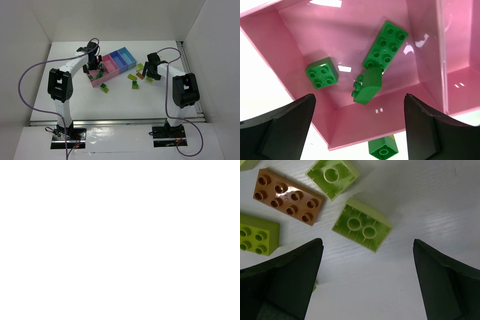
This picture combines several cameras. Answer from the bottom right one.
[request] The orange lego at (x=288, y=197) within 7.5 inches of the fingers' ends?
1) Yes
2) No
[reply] 1
